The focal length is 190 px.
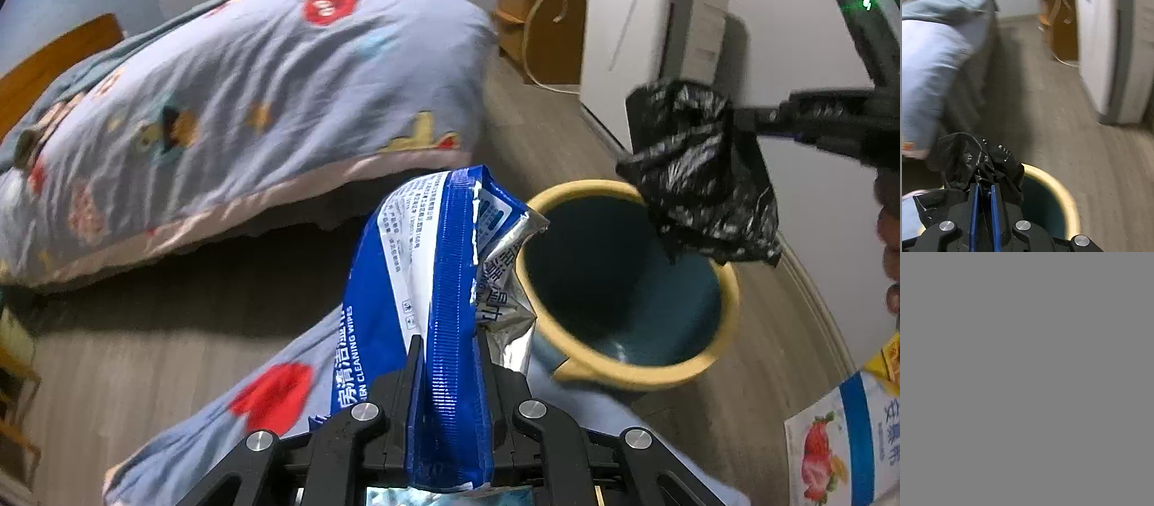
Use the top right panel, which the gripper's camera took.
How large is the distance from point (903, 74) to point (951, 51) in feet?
0.381

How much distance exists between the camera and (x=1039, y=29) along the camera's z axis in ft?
6.483

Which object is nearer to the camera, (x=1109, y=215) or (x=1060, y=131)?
(x=1109, y=215)

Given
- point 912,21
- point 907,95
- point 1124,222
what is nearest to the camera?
point 907,95

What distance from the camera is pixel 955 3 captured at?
451 millimetres

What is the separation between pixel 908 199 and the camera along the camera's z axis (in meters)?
0.318

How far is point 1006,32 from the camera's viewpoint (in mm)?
1994

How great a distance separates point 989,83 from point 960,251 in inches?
44.34

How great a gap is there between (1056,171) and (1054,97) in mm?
433

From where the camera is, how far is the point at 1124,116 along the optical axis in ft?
2.464

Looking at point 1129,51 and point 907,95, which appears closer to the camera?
point 907,95

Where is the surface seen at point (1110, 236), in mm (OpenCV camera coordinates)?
(269, 311, 453)

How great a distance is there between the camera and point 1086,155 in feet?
2.215

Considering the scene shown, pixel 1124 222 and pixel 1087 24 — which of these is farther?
pixel 1087 24

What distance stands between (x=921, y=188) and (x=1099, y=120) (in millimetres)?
792

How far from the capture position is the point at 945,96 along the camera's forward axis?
0.351 m

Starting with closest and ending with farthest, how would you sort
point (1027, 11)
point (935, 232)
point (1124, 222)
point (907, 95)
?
point (935, 232)
point (907, 95)
point (1124, 222)
point (1027, 11)

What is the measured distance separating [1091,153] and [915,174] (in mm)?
707

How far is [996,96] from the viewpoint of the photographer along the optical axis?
100.1 centimetres

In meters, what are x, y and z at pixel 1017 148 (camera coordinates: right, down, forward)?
(-0.041, 0.088, 0.721)

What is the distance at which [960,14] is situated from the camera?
0.483 meters

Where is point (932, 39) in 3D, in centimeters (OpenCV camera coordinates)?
(-20.7, -21.0, 35.9)

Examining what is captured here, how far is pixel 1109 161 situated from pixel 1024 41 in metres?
1.390
